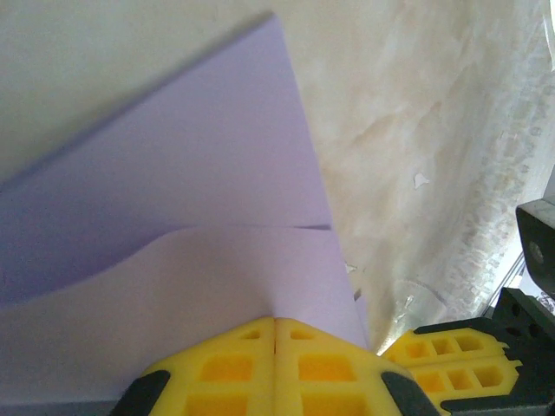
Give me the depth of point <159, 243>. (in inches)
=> 2.4 in
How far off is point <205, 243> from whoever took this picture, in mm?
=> 69 mm
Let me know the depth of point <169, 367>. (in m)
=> 0.066 m
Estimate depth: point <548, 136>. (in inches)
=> 13.3 in
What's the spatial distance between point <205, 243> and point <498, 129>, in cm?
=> 20.3 cm
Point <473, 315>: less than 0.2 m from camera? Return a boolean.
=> false
